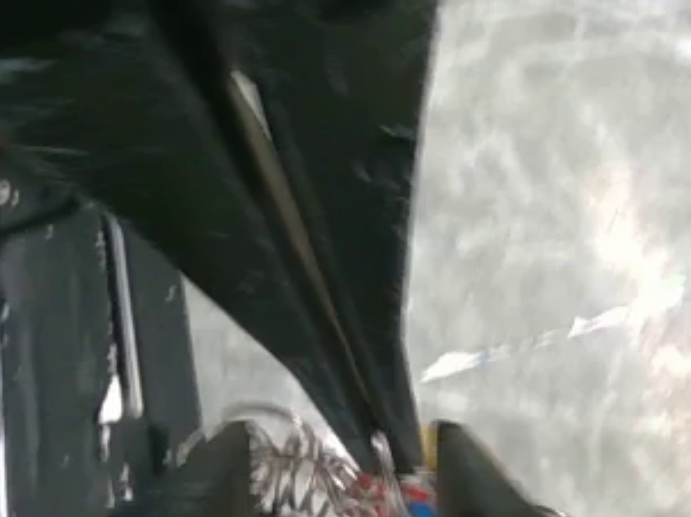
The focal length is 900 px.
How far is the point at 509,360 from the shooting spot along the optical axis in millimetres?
371

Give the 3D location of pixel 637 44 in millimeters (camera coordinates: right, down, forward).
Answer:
(134, -98, 418)

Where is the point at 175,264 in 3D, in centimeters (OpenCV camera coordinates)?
(-2.3, 0.1, 12.4)

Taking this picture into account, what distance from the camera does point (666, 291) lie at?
0.36m

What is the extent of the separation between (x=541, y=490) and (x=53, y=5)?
301 millimetres

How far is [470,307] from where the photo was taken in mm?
387

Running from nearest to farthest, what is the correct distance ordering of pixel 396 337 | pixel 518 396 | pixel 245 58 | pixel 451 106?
pixel 245 58 → pixel 396 337 → pixel 518 396 → pixel 451 106

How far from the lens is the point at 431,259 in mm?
403

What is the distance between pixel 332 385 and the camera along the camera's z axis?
5.85 inches

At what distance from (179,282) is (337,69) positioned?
1.147 ft

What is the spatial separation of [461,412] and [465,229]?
8.5 cm

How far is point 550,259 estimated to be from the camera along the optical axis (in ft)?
1.26

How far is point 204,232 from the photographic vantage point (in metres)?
0.12

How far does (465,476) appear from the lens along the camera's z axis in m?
0.11

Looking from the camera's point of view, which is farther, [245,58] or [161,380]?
[161,380]

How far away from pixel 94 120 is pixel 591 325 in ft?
0.98

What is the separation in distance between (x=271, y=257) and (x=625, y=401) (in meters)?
0.26

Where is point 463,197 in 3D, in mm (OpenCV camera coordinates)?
(54, -27, 412)

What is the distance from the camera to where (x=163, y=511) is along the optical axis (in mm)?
101

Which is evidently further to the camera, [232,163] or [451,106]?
[451,106]

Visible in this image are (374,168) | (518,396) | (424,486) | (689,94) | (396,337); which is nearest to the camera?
(374,168)

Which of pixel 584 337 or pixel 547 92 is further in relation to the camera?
pixel 547 92

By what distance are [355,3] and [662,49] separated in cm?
35.7
